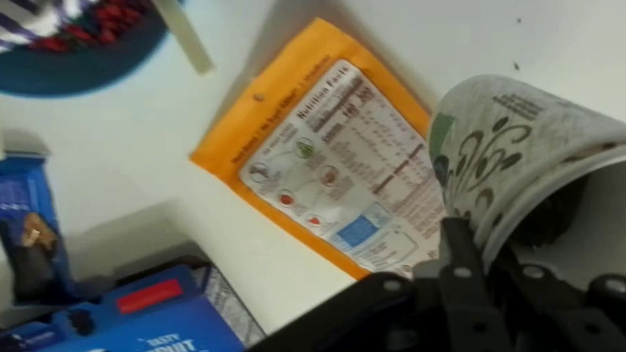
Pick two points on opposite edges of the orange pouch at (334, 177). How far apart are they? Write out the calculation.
Physical size ≈ 13.9 cm
Edge pixels: (292, 234), (403, 87)
Size in the image = √((403 − 292)² + (234 − 87)²) = 184 px
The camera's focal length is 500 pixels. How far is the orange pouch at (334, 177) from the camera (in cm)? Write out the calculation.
Distance from the camera = focal length × physical size / size in the image = 500 × 13.9 / 184 = 37.8 cm
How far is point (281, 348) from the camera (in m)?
0.098
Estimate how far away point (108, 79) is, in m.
0.271
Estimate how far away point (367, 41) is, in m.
0.331
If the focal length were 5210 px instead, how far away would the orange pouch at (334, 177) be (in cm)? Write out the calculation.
Distance from the camera = focal length × physical size / size in the image = 5210 × 13.9 / 184 = 393.6 cm
